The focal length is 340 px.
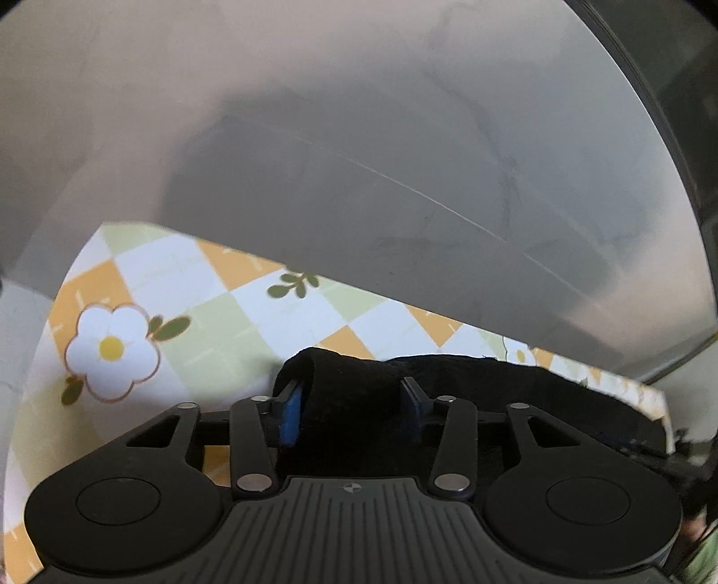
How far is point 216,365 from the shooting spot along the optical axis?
16.1cm

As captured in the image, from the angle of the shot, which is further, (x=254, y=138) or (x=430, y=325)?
(x=254, y=138)

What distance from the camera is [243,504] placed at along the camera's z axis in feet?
0.17

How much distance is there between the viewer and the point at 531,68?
24.0 centimetres

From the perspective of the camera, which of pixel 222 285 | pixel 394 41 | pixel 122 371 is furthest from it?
pixel 394 41

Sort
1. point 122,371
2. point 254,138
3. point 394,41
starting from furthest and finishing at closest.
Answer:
1. point 254,138
2. point 394,41
3. point 122,371

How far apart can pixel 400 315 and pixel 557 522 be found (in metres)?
0.19

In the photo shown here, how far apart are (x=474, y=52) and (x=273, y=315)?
298mm

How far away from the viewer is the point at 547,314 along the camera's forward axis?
0.59 meters

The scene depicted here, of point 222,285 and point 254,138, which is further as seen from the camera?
point 254,138

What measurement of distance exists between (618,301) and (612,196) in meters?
0.32

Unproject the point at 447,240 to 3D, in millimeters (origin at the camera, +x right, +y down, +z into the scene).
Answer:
(123, -84, 444)

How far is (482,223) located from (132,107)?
46.5 cm

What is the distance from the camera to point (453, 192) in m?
0.38

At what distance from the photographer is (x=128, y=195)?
363 millimetres

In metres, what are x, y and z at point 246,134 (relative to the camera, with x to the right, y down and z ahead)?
(-0.121, -0.181, 0.315)

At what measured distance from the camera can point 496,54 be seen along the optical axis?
0.24m

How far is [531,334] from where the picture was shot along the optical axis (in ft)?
2.13

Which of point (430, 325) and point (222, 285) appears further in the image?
point (430, 325)

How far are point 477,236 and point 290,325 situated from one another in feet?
1.11

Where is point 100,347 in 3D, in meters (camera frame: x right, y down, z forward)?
(-0.135, 0.024, 0.135)

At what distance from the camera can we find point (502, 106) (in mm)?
282

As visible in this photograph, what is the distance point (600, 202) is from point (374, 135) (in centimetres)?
33.7
